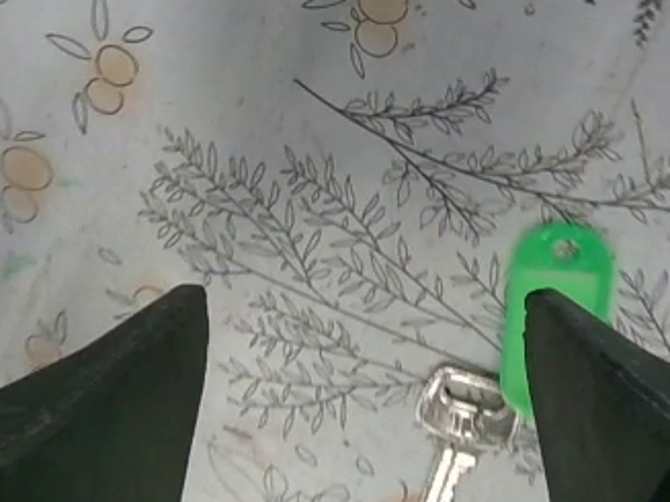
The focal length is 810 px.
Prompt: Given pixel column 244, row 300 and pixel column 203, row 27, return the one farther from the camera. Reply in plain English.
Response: It's pixel column 244, row 300.

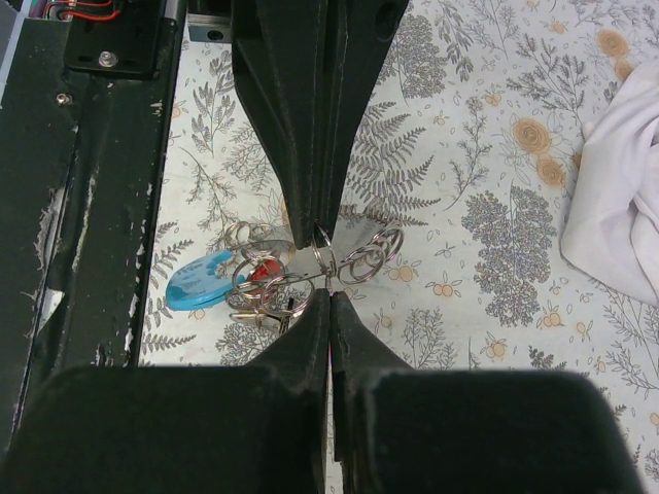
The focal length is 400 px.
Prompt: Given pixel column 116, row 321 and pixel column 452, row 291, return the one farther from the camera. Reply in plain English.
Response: It's pixel column 452, row 291.

